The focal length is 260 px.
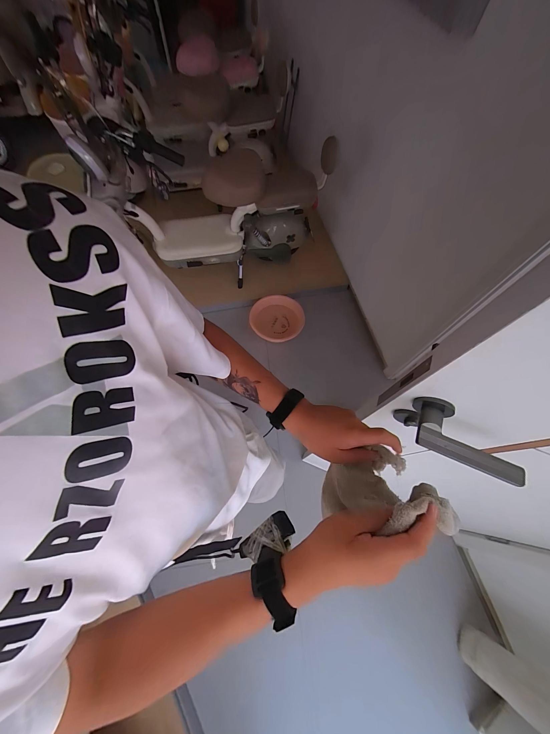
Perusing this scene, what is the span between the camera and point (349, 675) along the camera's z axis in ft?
4.40

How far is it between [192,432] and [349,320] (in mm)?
1820

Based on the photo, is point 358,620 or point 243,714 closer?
point 243,714

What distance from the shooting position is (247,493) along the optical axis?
515 mm

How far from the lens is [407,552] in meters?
0.24

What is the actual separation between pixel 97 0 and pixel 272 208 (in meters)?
1.67

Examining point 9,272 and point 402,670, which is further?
point 402,670

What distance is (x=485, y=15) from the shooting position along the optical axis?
75.3cm

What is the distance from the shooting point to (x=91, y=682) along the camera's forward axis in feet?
0.76

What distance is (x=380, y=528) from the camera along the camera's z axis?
0.27m

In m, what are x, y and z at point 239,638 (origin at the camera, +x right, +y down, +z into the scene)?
(-0.036, 0.277, 0.263)

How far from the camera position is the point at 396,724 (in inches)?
45.38

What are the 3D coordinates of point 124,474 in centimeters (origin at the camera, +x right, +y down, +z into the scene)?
(-10.7, 7.7, 18.4)

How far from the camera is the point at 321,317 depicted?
1974 millimetres

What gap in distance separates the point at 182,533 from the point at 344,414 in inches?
9.72

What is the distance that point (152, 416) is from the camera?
0.20 m

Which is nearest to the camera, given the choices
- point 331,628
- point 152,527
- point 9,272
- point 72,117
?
point 9,272

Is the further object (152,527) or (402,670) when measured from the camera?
(402,670)

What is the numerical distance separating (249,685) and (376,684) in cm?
65.6

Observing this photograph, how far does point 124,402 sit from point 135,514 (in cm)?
9.8

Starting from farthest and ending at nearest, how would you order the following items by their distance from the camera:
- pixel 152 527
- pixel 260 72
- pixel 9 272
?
1. pixel 260 72
2. pixel 152 527
3. pixel 9 272

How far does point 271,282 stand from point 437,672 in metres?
2.24

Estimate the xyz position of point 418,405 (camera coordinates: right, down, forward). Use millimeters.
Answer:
(207, 56, 374)
